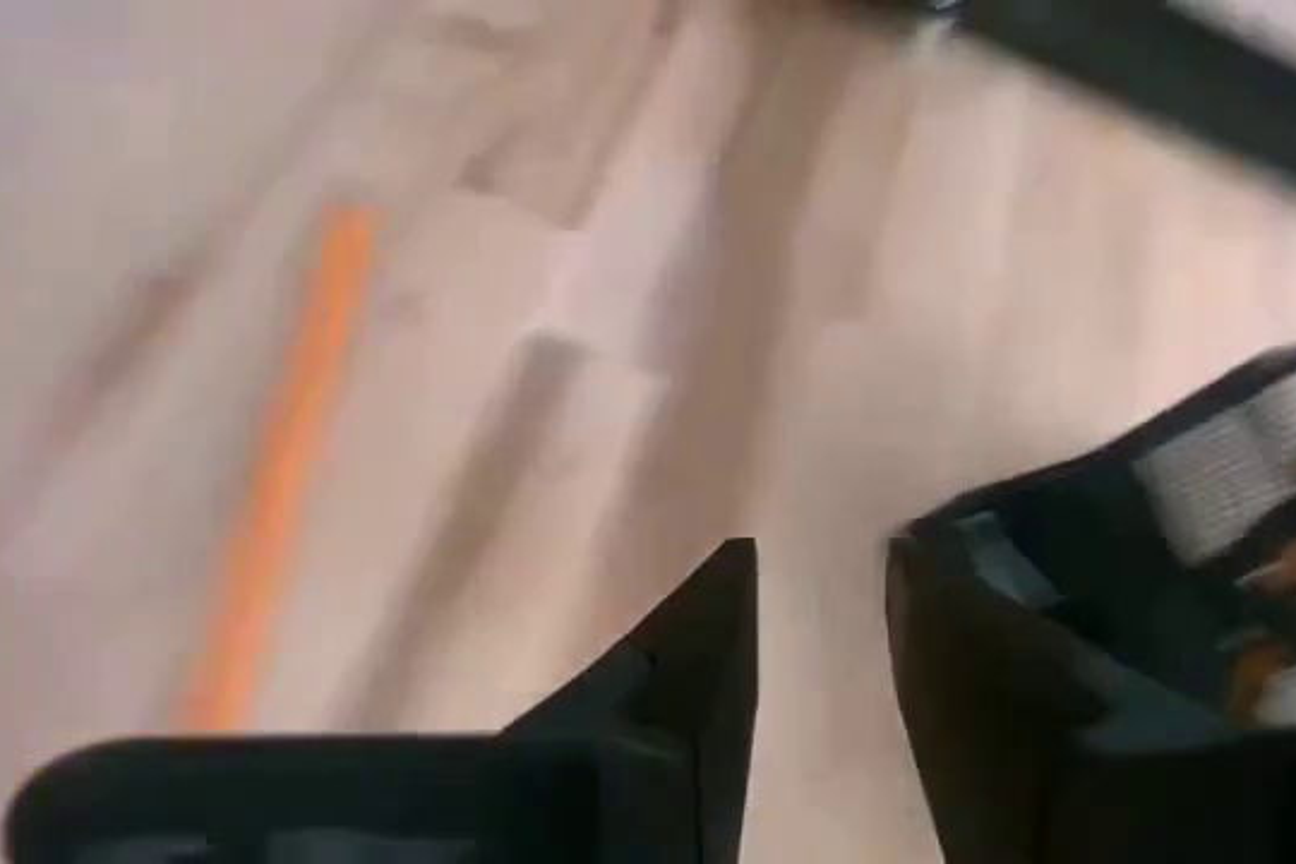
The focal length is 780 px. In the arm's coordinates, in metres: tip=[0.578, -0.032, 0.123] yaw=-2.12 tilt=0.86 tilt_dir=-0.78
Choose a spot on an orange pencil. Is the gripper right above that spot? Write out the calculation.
Orange pencil: at (260, 538)
Where the gripper would land: (681, 697)
Offset right in the image ≈ -0.112 m
Offset up in the image ≈ 0.034 m
Image right, in the arm's axes = (cos(yaw), sin(yaw)) = (cos(-2.12), sin(-2.12)) = (-0.522, -0.853)
Image up, in the arm's axes = (-sin(yaw), cos(yaw)) = (0.853, -0.522)
Move = offset right × image right + offset up × image up = -0.112 × (-0.522, -0.853) + 0.034 × (0.853, -0.522) = (0.087, 0.078) m
New position = tip + move = (0.578, -0.032) + (0.087, 0.078) = (0.665, 0.046) m
Length of the move = √(0.087² + 0.078²) = 0.117 m
Lined up (within 0.02 m)? 0.117 ≥ 0.02, so no
